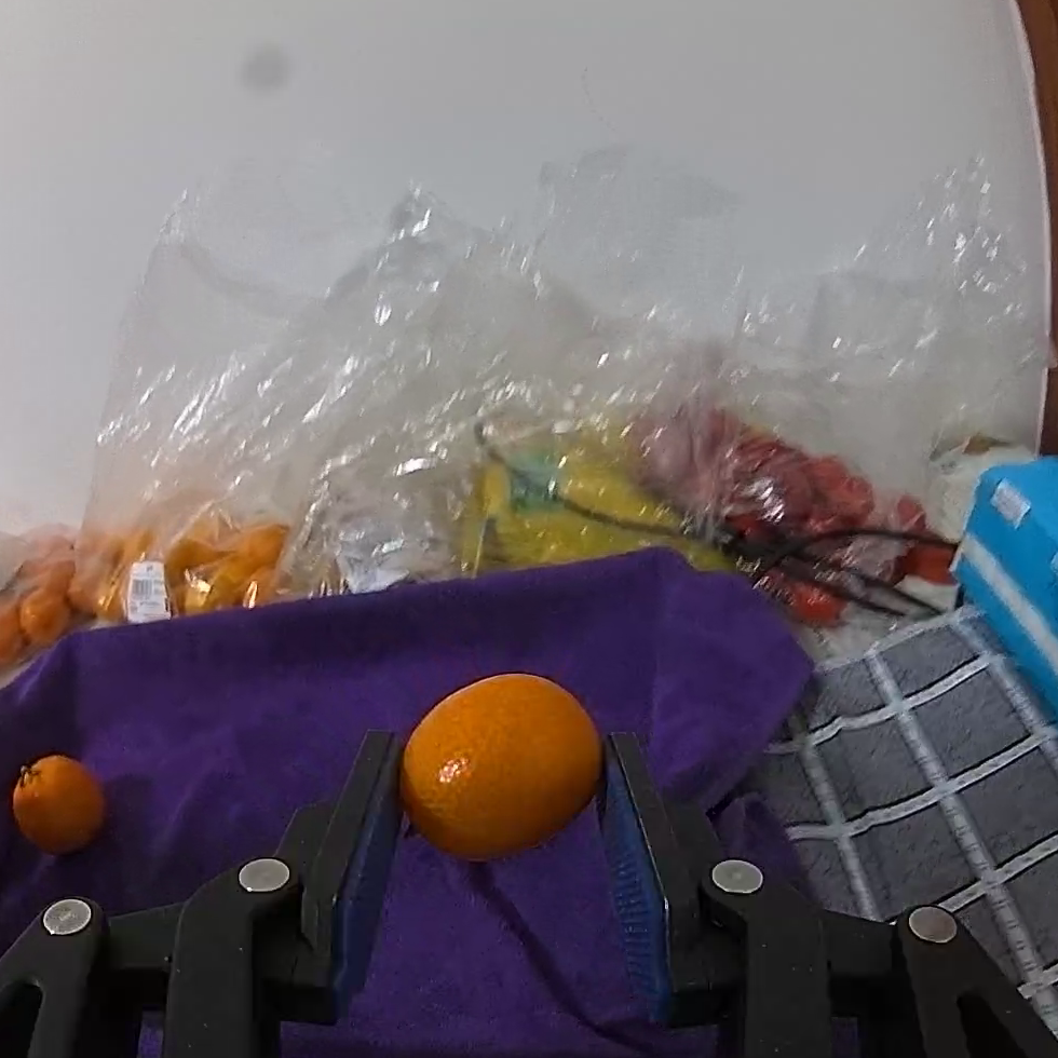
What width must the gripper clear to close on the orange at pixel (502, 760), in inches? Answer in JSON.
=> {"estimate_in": 1.4}
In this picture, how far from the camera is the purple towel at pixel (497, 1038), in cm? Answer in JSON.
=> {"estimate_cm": 15.0}
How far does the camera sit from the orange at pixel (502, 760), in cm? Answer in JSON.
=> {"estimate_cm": 10.2}
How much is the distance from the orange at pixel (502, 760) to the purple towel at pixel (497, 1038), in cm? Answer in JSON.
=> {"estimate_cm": 10.7}
